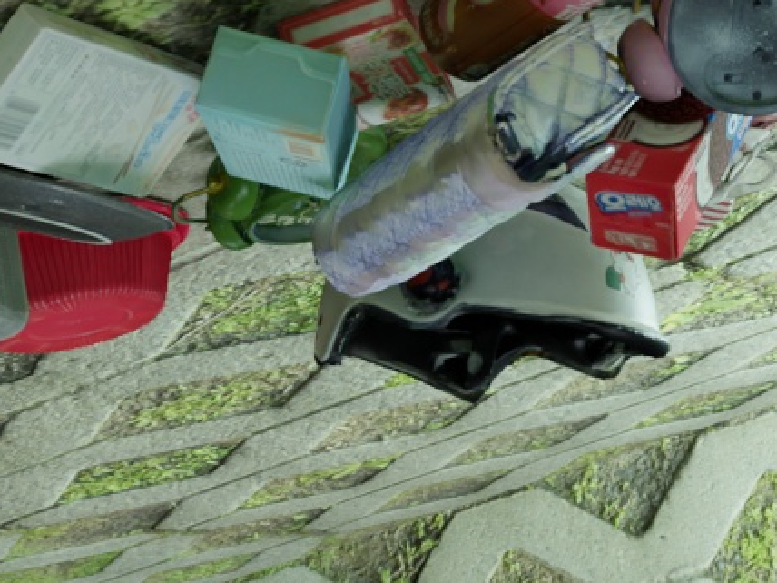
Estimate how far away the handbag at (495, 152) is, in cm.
96.0
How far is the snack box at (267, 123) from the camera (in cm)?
97.9
